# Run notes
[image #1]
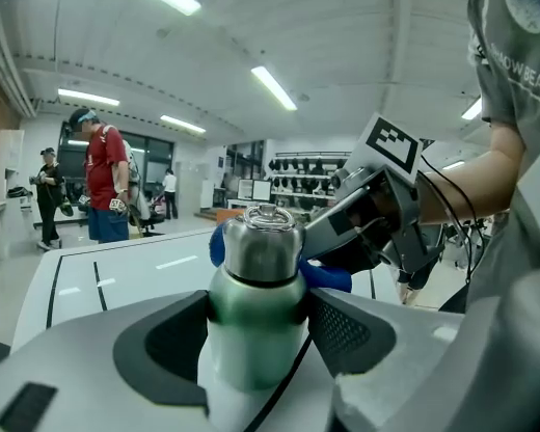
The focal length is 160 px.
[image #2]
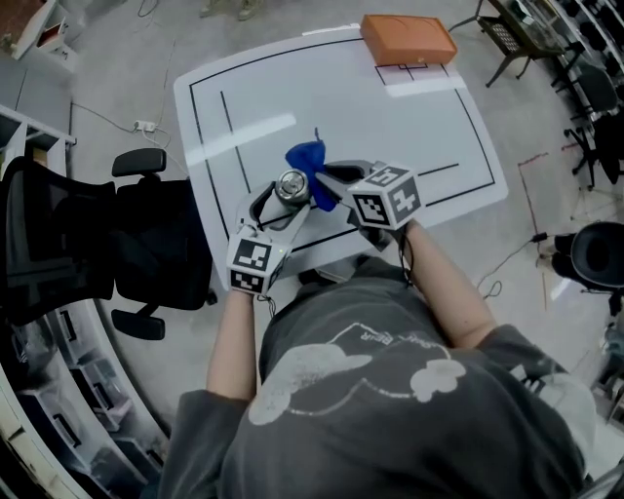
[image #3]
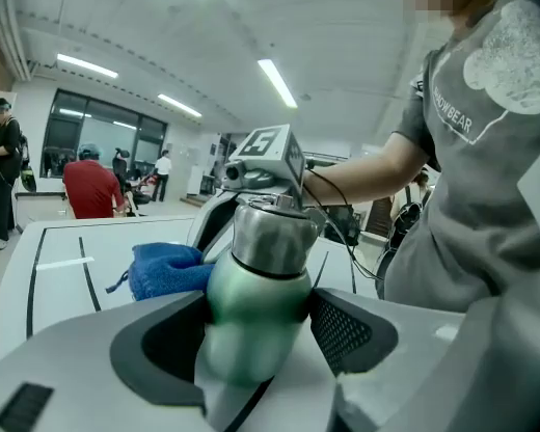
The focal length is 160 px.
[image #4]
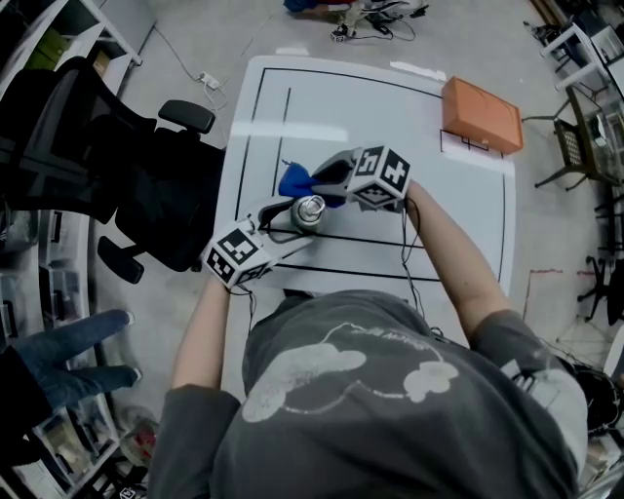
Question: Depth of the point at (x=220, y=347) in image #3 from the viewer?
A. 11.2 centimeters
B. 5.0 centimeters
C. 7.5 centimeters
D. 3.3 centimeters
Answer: C

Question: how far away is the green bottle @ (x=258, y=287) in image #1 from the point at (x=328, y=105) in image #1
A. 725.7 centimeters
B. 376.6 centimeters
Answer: B

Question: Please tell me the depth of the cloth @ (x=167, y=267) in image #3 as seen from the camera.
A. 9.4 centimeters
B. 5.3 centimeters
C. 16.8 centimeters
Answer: A

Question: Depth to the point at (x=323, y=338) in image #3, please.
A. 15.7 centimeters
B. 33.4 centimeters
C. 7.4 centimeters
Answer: C

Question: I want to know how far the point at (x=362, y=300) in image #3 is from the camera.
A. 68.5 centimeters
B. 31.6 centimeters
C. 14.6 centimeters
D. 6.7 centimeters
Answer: D

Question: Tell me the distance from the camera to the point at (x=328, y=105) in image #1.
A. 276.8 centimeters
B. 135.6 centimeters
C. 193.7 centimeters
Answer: A

